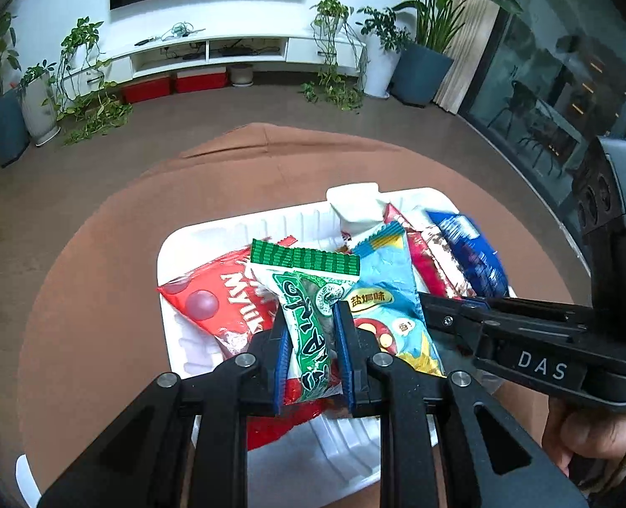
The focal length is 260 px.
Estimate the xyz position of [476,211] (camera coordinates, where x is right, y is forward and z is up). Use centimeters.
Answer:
(23.3, 31.4, 5.8)

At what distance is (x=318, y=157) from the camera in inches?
11.86

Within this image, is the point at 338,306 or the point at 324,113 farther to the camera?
the point at 324,113

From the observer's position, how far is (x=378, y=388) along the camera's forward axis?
0.070 meters

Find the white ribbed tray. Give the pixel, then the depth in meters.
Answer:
(246, 228), 0.190 meters

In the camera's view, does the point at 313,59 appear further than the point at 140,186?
Yes

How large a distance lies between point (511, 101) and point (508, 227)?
2.421m

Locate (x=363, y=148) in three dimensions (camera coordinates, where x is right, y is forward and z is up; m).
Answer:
(0.071, 0.340, 0.148)

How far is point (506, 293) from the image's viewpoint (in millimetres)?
149

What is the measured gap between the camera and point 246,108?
4.241 ft

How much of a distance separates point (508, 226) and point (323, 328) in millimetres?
363

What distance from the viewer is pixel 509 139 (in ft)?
5.725

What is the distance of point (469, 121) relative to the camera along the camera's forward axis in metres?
1.986

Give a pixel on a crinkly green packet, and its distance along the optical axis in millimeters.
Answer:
(310, 312), 106 millimeters

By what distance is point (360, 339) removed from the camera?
0.296 feet

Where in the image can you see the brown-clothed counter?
(90,269)

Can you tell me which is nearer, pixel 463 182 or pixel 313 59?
pixel 463 182

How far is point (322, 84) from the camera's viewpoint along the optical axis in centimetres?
149.2

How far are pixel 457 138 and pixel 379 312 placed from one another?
209.0cm

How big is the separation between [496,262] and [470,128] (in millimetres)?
2525
